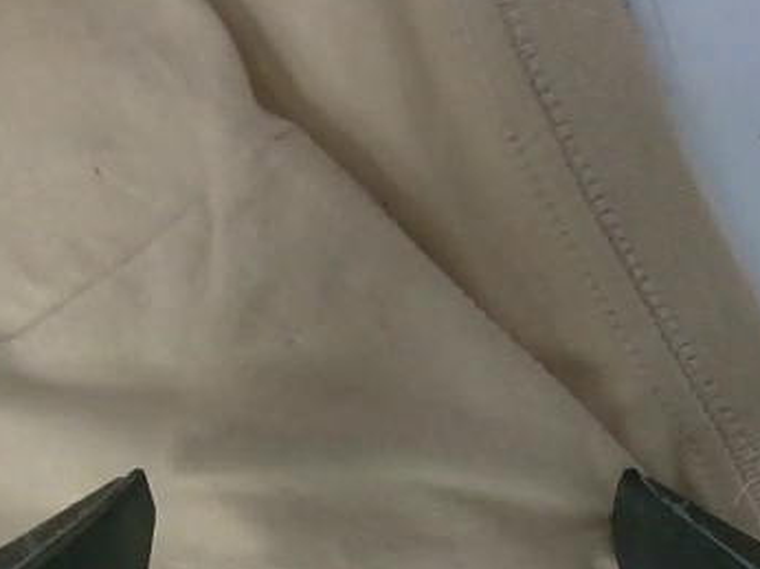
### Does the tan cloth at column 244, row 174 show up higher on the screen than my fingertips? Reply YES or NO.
YES

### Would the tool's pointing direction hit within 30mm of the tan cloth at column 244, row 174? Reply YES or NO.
NO

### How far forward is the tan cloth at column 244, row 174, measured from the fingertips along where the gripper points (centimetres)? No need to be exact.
5

